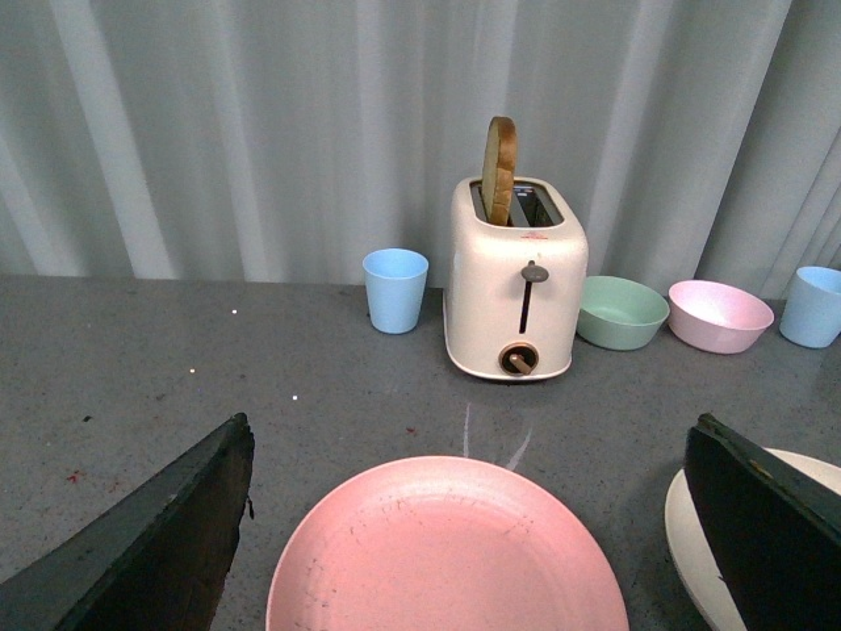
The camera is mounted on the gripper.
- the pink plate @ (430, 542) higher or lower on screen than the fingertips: lower
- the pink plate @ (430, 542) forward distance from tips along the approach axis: 183 mm
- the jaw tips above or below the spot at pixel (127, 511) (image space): above
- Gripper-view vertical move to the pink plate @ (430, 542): down
